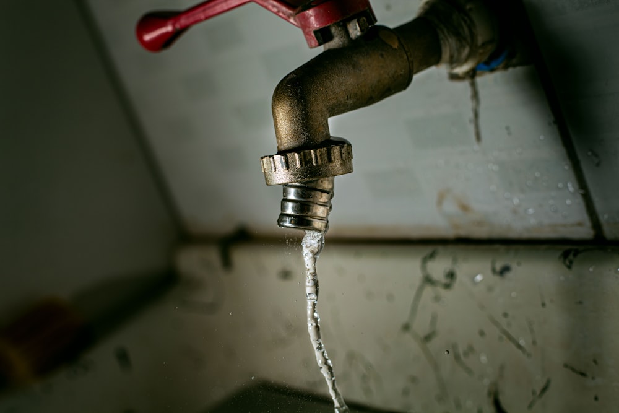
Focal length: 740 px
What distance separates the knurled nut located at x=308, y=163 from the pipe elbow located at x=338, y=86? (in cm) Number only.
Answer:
3
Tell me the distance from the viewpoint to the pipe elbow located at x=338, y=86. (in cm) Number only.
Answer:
25
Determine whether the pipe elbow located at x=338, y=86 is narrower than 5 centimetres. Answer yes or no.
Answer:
Yes
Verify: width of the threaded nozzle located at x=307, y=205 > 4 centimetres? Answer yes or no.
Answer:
No
